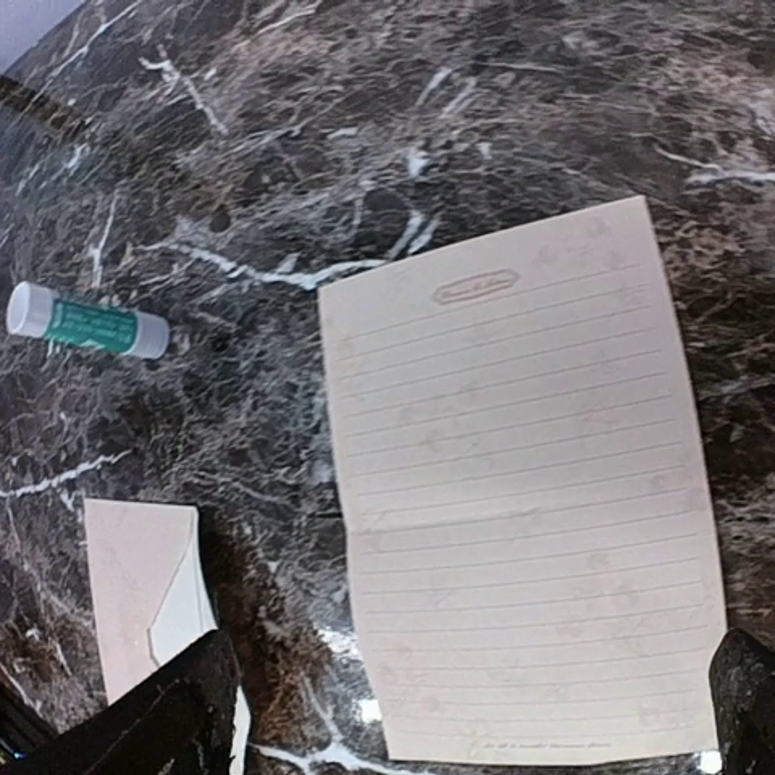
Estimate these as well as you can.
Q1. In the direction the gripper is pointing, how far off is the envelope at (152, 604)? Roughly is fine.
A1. 11 centimetres

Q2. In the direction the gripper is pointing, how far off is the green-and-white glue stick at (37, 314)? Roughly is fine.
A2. 12 centimetres

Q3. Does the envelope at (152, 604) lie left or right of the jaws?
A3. left

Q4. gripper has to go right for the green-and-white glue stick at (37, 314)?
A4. nope

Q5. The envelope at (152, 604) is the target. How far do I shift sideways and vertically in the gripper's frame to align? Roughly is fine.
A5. 18 centimetres left / 13 centimetres down

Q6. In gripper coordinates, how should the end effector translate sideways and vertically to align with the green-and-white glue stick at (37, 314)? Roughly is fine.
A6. 19 centimetres left / 4 centimetres up

